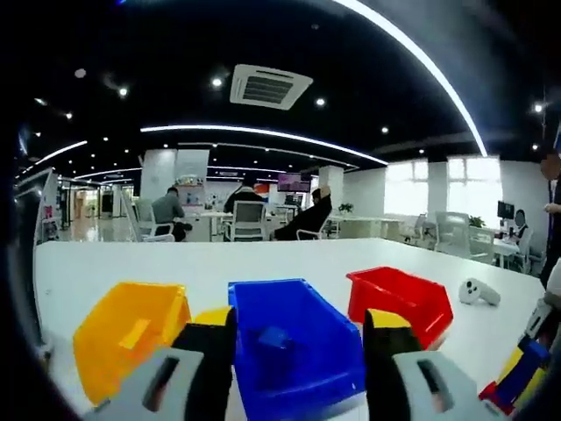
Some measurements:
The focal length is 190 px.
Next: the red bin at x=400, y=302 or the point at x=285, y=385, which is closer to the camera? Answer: the point at x=285, y=385
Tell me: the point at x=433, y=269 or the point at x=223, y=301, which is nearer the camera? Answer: the point at x=223, y=301
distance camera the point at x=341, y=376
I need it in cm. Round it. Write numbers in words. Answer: twelve centimetres
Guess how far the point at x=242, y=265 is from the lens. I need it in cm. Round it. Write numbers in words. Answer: fifty-three centimetres
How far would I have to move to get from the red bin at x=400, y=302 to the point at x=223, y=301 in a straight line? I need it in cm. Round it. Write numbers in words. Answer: thirty centimetres
